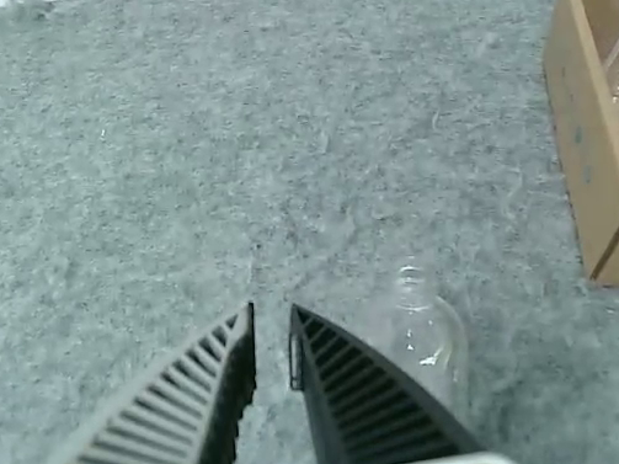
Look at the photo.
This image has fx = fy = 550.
The distance between the camera and point (x=475, y=353) comes out to 25.2cm.
The estimated depth of point (x=257, y=270) from the camera is 30.2cm.
The depth of point (x=84, y=271) is 31.6cm.
Seen from the camera, point (x=567, y=105) lies at a depth of 31.4cm.
Measured from the camera, point (x=112, y=44) is 43.7cm away.
Of point (x=598, y=389) and point (x=394, y=137), nearest the camera position is point (x=598, y=389).
The straight-line distance between point (x=257, y=270) and point (x=567, y=105) is 19.8cm.
